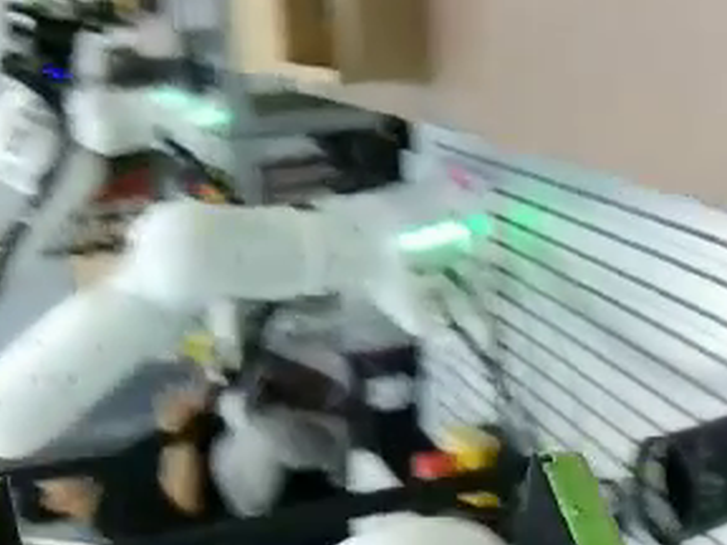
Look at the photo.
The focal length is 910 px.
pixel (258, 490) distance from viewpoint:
2.92 m
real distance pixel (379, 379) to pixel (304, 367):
0.58 m
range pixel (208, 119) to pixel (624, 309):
1.88 m
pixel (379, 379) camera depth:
2.47 m
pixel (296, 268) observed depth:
1.02 m
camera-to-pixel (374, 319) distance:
2.77 m
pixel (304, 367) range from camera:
2.99 m
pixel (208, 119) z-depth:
2.49 m
